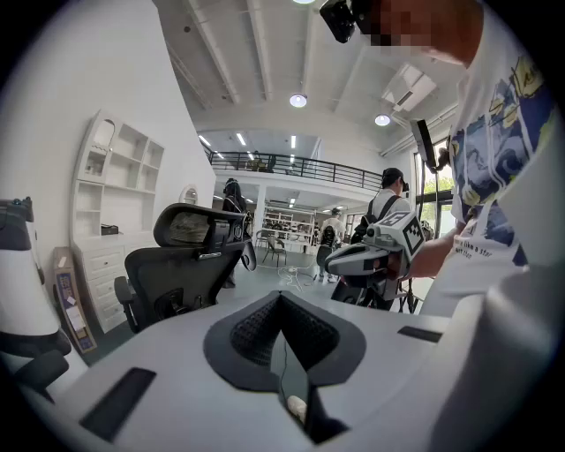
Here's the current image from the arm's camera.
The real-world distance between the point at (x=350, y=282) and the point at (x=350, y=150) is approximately 6.17 metres.
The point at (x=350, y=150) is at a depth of 4.75 metres.
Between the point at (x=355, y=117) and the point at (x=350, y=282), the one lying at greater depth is the point at (x=355, y=117).
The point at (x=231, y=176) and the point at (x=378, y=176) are 5.99 metres apart.
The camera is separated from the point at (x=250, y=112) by 4.57 metres.
